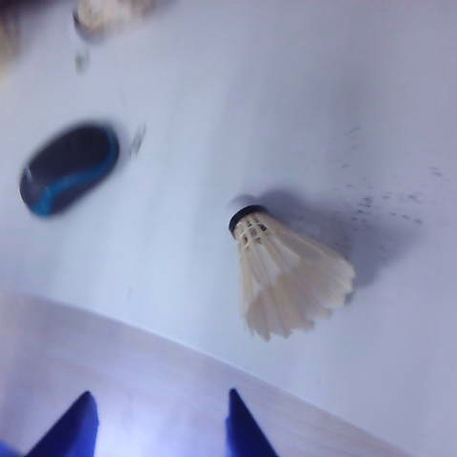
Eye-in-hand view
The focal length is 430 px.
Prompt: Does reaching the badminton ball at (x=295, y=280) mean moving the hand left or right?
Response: Right

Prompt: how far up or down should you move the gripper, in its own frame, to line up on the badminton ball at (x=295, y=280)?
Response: 7.3 cm down

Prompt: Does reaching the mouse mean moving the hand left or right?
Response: Left

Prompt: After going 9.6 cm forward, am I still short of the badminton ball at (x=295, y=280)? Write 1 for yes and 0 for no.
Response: 1

